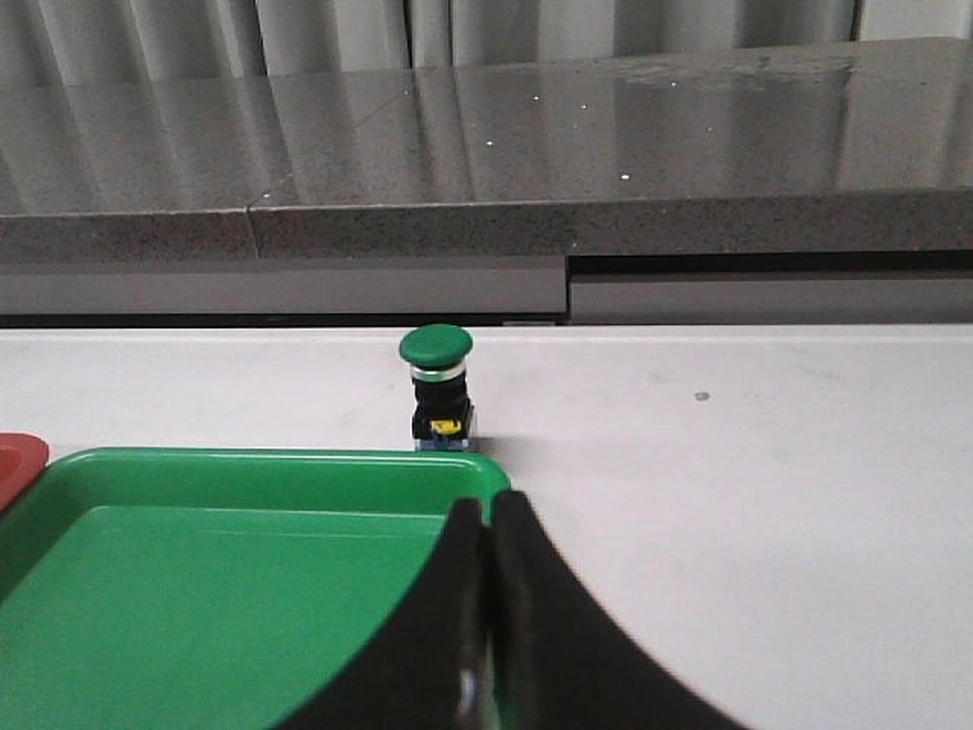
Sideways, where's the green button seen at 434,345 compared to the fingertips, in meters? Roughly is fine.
left 0.03m
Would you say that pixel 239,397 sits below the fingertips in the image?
no
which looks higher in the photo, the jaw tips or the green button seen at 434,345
the green button seen at 434,345
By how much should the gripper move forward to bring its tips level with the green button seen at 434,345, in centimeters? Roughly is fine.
26cm
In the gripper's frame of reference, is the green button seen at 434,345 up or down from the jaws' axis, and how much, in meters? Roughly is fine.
down 0.06m
